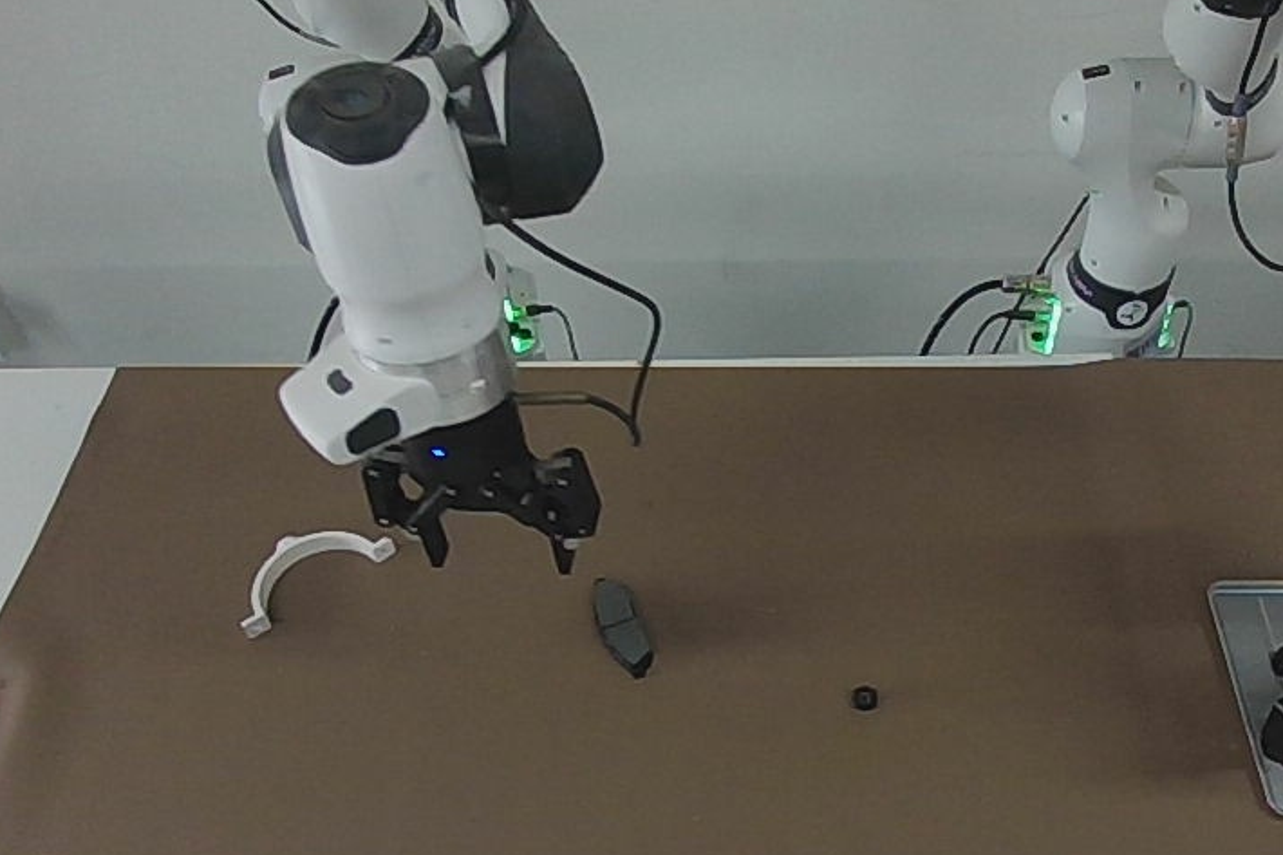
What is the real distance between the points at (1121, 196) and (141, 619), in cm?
107.0
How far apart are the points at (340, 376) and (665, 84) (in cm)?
118.6
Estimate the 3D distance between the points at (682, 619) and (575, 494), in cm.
34.0
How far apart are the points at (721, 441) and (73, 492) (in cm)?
65.5
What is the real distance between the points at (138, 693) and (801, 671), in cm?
59.1
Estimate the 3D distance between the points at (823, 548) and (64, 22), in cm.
133.6
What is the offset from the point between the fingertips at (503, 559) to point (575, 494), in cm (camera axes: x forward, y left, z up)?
-7.7, -6.7, 4.1
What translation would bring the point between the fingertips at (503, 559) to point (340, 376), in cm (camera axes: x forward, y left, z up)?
-17.8, 4.4, 9.9
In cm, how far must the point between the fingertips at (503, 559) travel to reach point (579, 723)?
23.0
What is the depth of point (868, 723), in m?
0.98
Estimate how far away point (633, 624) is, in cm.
103.0
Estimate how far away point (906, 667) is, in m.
1.02
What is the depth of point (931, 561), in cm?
109.1
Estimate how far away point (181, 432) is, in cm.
117.0
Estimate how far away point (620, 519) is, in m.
1.11
